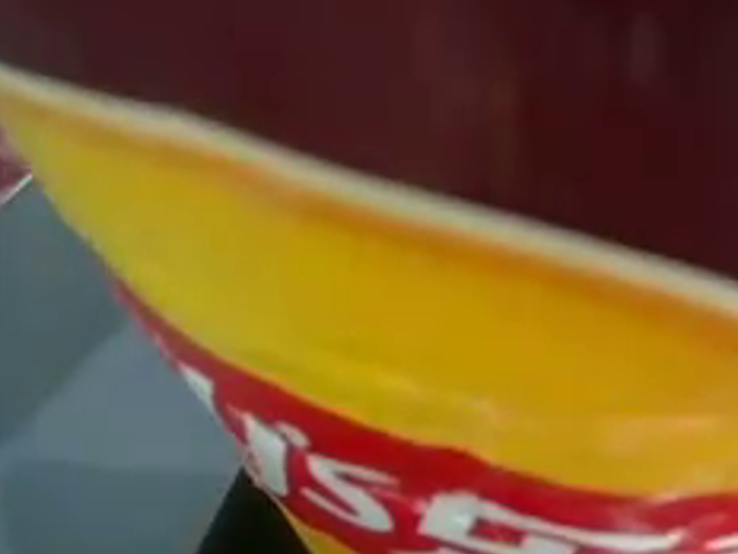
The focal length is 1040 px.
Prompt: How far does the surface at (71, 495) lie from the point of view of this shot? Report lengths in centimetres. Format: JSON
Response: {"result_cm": 24.7}

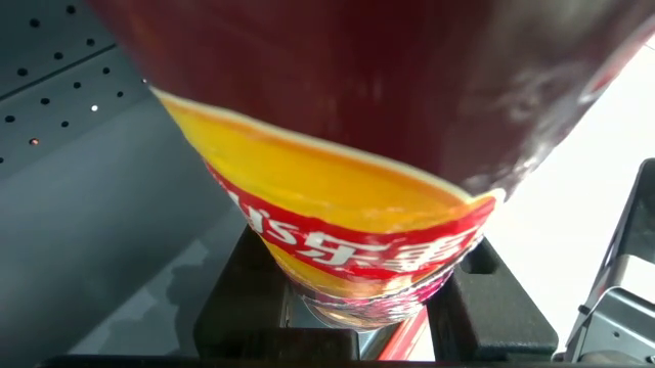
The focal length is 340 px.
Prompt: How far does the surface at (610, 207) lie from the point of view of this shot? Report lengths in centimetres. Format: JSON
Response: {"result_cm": 44.4}

